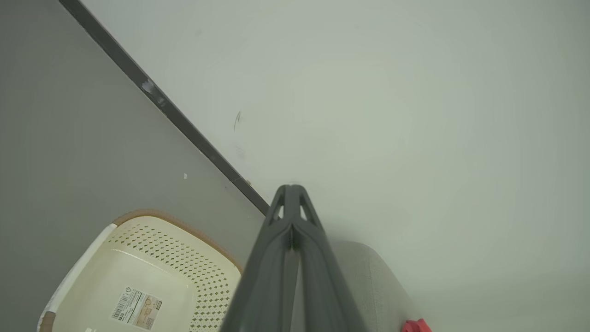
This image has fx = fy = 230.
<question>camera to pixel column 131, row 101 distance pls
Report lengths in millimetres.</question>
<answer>547 mm</answer>
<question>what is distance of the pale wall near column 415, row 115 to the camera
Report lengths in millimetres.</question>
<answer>519 mm</answer>
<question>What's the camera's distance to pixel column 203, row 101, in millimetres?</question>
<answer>584 mm</answer>
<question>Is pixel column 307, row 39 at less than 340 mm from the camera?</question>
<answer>No</answer>
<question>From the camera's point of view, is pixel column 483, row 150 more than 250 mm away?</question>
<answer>Yes</answer>
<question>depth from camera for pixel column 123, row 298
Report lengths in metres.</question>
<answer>0.38 m</answer>
